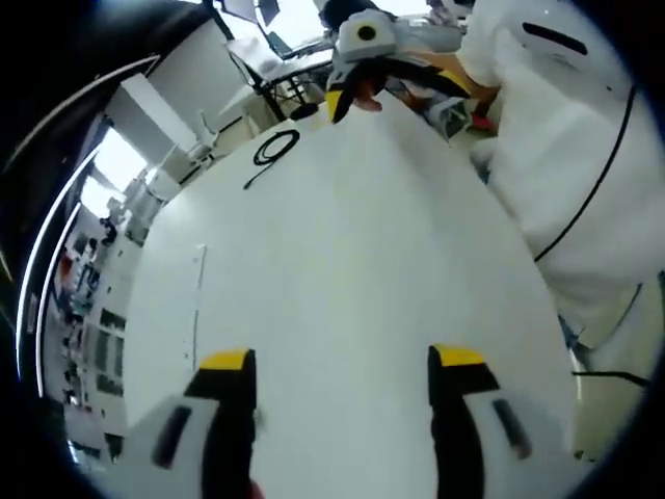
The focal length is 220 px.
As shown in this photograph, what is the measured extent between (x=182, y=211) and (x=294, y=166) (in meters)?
0.519

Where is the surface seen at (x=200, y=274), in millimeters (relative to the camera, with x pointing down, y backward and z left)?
(58, -422, 310)

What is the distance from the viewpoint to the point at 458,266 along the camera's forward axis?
0.236 metres

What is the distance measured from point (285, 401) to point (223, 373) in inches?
8.42

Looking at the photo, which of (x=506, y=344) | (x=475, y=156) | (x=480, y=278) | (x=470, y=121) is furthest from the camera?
(x=470, y=121)

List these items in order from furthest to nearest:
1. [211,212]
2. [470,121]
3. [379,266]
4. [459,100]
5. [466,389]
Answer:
1. [470,121]
2. [459,100]
3. [211,212]
4. [379,266]
5. [466,389]

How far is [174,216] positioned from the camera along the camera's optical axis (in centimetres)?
68.1

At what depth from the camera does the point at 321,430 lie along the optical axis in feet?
0.646

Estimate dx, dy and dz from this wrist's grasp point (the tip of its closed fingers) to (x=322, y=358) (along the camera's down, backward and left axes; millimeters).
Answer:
(83, -121, 16)

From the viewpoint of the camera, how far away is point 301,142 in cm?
52.2

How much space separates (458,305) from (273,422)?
28.2cm

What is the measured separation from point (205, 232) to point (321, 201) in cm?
34.3

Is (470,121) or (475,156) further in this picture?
(470,121)

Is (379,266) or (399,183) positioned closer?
(379,266)

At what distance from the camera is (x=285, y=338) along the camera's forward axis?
277mm

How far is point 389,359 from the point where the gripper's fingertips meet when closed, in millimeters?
132

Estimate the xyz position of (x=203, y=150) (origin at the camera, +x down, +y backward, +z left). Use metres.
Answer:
(-1.336, -2.335, 1.820)

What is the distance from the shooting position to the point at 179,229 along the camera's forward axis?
0.597 meters

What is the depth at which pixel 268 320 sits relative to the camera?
30.0 centimetres

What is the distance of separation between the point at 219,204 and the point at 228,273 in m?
0.258

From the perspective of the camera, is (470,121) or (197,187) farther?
(470,121)

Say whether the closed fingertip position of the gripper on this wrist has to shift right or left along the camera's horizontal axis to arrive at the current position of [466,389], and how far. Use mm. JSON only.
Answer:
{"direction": "right", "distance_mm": 53}

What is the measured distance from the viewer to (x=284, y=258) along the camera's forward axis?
13.60 inches

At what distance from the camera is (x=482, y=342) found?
0.603 feet

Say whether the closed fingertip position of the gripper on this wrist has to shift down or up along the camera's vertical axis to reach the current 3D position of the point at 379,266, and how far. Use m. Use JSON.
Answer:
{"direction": "up", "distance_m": 0.028}

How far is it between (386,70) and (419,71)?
4.7 cm

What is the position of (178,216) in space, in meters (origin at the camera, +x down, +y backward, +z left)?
(-0.121, -0.657, 0.598)
